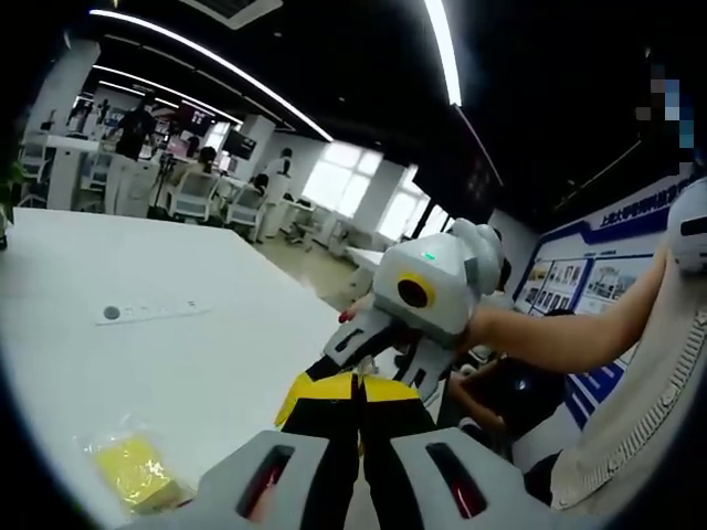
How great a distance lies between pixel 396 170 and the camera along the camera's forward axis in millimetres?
4933

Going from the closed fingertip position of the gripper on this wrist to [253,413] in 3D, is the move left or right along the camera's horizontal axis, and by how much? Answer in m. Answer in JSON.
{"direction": "left", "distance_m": 0.165}

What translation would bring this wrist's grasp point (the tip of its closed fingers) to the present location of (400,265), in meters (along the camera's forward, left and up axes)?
(0.020, -0.029, 0.050)

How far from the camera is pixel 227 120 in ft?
16.304

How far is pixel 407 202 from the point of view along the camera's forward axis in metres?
4.833

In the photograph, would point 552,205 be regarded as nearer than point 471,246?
No

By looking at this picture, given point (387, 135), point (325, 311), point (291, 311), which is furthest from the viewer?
point (387, 135)

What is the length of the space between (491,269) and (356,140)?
5922mm

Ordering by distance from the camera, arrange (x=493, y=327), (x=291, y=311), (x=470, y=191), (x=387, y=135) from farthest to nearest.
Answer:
(x=387, y=135), (x=470, y=191), (x=291, y=311), (x=493, y=327)

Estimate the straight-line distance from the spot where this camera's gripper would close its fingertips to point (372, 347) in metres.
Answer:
0.055

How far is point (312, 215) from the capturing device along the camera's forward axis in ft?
16.213

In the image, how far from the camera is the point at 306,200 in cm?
550.6

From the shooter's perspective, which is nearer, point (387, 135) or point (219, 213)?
point (219, 213)

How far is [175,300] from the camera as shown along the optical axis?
0.415 m

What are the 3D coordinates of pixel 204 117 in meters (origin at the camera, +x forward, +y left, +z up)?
(2.187, 2.078, 2.008)

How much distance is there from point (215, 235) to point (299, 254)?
3.317m

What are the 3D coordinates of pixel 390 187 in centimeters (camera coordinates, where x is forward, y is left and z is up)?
(496.6, -71.7, 174.0)

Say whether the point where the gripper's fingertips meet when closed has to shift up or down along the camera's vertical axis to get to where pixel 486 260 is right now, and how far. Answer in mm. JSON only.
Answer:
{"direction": "up", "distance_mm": 54}

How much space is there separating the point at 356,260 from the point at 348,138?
4.246 meters

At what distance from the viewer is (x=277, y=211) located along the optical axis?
3.940 meters

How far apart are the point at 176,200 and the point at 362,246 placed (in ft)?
12.273

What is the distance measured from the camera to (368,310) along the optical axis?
189mm

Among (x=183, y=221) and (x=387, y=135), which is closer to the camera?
(x=183, y=221)

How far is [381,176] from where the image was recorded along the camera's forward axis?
5.040 metres

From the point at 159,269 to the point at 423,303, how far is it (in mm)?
669

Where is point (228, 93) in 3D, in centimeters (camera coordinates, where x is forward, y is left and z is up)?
(407.8, 333.3, 441.7)

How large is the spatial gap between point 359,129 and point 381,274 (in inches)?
200.26
